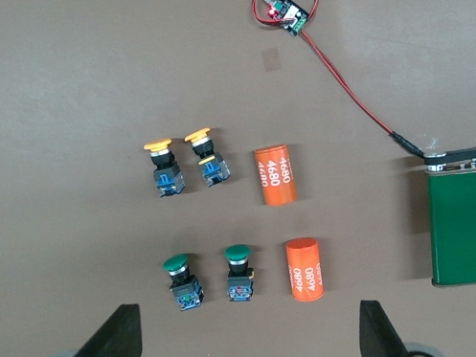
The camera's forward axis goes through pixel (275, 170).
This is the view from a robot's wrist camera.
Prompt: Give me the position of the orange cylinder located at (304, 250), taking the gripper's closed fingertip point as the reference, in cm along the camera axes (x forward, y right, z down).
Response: (35.6, 5.0, 4.9)

